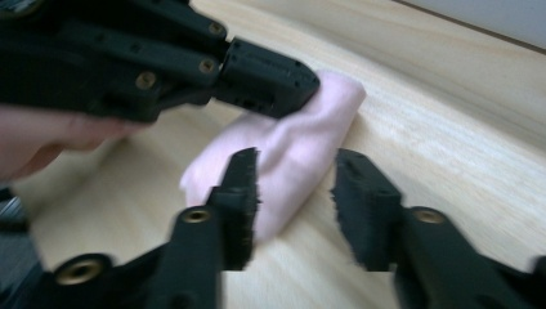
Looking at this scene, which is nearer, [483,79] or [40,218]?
[483,79]

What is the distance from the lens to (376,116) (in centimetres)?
14.2

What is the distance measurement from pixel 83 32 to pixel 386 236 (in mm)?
105

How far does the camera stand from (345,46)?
16.3cm

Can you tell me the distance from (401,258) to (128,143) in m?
0.185

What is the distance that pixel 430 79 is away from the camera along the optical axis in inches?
5.51

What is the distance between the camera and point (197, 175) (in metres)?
0.118

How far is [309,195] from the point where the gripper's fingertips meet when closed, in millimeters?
29

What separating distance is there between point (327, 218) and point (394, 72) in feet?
0.276

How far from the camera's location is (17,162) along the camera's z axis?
4.59 inches

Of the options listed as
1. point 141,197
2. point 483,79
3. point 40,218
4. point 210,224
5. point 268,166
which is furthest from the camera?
point 40,218

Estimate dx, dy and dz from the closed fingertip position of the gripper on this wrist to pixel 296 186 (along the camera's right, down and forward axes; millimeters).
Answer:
(2, 7, 11)

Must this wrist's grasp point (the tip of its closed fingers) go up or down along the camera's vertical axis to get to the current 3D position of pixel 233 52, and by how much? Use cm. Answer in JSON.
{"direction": "up", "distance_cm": 4.5}

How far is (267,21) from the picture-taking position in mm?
191

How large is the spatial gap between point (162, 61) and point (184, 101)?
0.016m

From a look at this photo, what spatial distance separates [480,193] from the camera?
11.6 centimetres

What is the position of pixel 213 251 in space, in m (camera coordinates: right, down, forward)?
(-0.012, 0.019, 0.056)

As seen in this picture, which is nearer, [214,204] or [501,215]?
[214,204]

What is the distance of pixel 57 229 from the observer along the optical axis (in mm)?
187

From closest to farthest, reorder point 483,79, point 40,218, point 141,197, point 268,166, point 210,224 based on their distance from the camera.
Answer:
1. point 210,224
2. point 268,166
3. point 483,79
4. point 141,197
5. point 40,218

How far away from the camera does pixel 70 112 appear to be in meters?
0.093

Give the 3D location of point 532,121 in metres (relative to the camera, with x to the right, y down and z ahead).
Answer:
(0.111, -0.014, 0.119)

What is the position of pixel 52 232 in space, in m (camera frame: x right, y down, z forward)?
(-0.149, 0.053, 0.187)

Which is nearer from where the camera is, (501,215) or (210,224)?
(210,224)

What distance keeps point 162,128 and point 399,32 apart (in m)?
0.156

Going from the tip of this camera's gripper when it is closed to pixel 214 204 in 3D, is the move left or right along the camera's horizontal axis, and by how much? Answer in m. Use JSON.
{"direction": "left", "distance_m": 0.023}

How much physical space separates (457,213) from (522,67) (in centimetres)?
7.5
